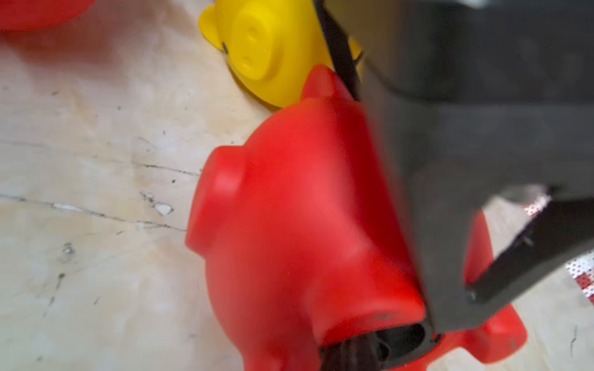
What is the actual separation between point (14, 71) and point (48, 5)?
4.0cm

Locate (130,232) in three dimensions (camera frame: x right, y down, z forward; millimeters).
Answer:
(-70, 19, 142)

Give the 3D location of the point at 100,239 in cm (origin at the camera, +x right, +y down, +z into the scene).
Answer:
(-7.8, 2.0, 13.6)

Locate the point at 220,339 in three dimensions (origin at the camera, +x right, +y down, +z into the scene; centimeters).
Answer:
(-3.1, 6.2, 13.6)

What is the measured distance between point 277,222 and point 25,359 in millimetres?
91

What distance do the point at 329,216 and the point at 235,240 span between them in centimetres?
3.2

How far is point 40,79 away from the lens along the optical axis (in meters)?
0.16

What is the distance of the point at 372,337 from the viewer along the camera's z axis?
3.44 inches

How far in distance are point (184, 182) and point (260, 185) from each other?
88 mm

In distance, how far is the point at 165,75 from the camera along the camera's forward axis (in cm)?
19.7

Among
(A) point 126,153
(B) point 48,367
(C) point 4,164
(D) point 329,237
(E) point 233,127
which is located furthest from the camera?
(E) point 233,127

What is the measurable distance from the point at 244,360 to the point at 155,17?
211 mm

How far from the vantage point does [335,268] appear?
0.258ft

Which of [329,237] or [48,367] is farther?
[48,367]

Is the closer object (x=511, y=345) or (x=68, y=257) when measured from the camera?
(x=511, y=345)

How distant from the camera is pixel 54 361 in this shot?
0.11 meters

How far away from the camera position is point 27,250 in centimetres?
12.4

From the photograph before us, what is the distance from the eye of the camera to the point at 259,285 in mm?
92

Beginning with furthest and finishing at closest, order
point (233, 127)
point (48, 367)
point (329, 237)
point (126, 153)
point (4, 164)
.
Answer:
point (233, 127) → point (126, 153) → point (4, 164) → point (48, 367) → point (329, 237)

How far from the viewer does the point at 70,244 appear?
0.428ft

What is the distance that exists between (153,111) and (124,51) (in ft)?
0.14

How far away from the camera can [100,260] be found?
0.433 feet
